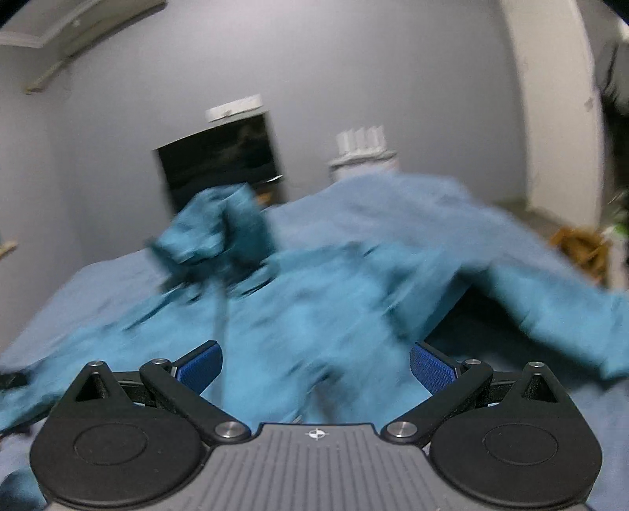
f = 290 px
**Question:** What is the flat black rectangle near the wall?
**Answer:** It looks like a TV or monitor screen.

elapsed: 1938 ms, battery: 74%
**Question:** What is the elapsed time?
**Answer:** The elapsed time is 1938 ms.

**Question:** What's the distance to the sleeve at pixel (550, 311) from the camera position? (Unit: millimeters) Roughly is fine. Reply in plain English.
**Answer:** Its depth is about 305 mm.

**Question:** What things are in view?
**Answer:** A blue hooded garment on a bed, a dark screen, a white device with upright prongs, part of an air conditioner, a brownish-yellow cloth and a two-fingered gripper.

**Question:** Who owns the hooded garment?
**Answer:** Can't tell from the photo.

